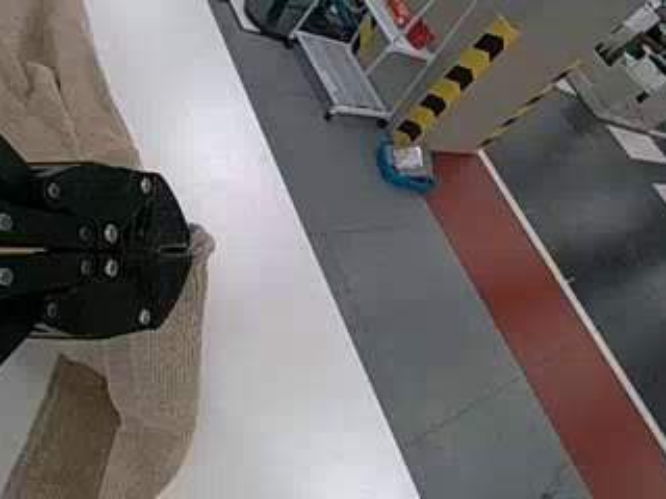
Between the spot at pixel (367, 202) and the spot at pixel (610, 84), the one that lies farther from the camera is the spot at pixel (610, 84).
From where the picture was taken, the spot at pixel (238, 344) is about 0.46 m away.
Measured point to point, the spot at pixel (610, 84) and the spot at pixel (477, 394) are 6.01 m apart.
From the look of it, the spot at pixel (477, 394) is 1.80 m from the camera.
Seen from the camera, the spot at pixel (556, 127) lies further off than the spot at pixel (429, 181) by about 2.11 m.
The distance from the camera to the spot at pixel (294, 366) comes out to 0.48 m.
